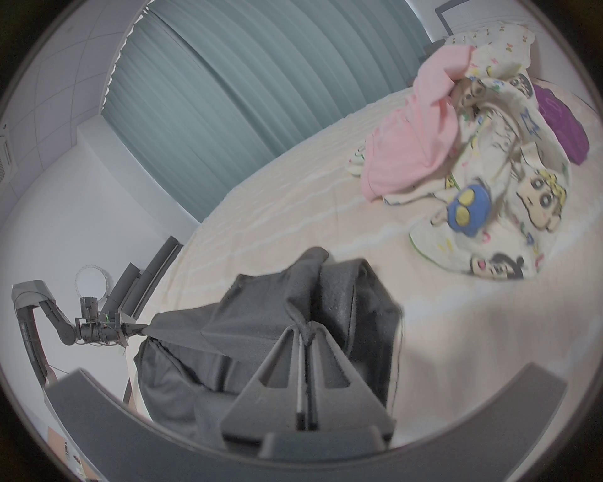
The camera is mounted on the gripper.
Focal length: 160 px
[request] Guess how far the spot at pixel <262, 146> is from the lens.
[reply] ~54.2 in
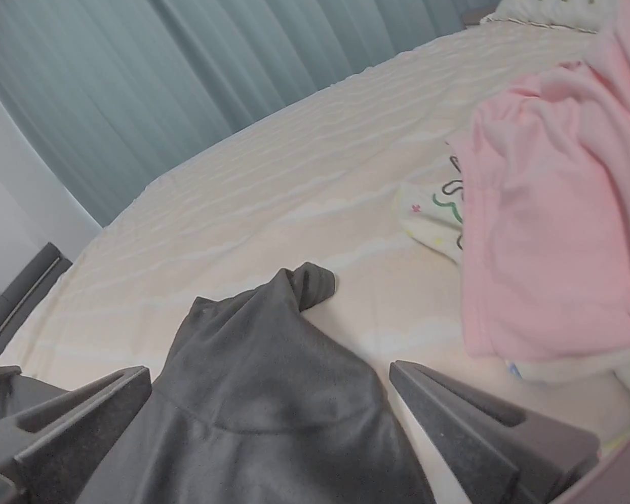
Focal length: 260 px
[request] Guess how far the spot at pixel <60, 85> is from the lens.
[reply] ~39.7 in
